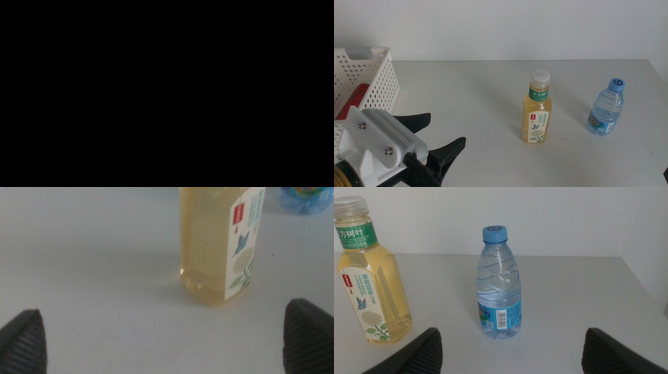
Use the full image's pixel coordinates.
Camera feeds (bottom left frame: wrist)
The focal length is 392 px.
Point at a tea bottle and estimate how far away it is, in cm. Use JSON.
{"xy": [219, 225], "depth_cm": 31.9}
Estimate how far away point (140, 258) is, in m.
0.44
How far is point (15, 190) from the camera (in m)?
0.56
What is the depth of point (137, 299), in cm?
39.6
